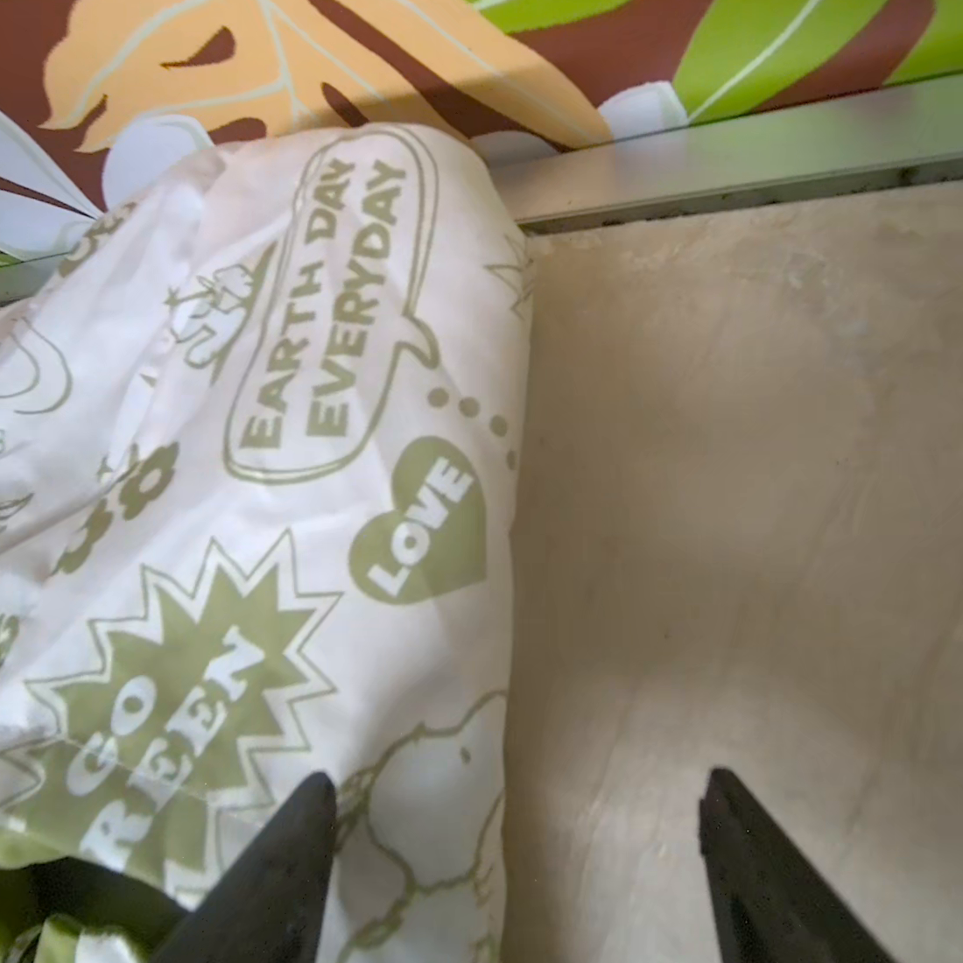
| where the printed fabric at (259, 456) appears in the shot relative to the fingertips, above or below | above |
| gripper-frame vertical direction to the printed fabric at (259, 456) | up |
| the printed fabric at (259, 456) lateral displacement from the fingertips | left by 5.0 cm |
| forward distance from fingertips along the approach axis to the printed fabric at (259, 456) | 4.0 cm |
